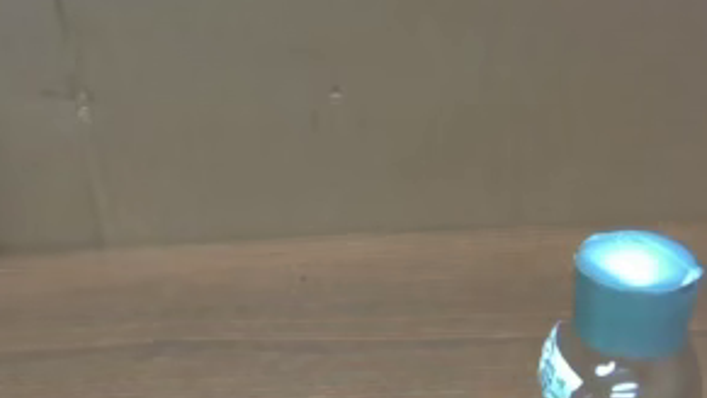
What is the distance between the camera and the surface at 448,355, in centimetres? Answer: 46.7 centimetres or so.
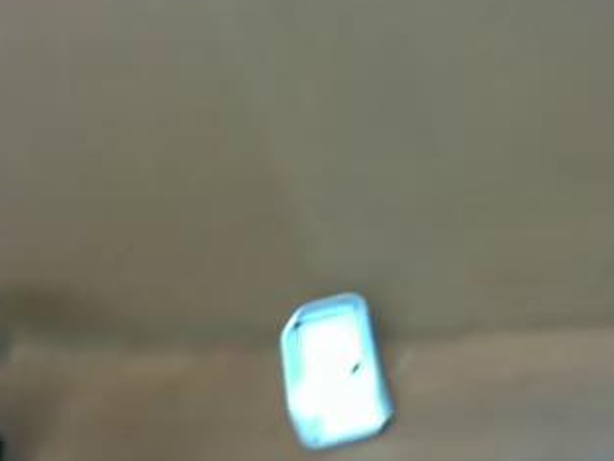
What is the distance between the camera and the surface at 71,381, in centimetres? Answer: 91.3 centimetres or so.
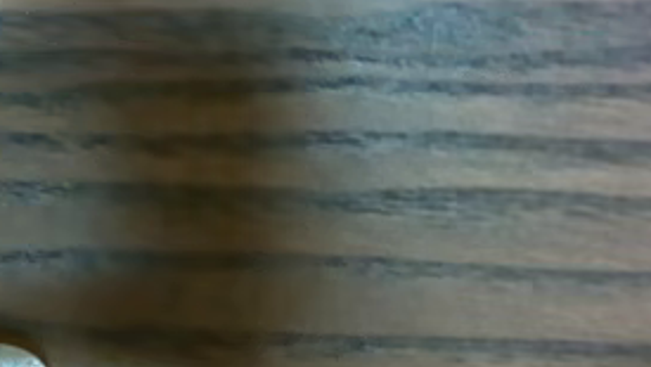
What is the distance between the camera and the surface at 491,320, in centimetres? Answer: 10.7 centimetres or so.
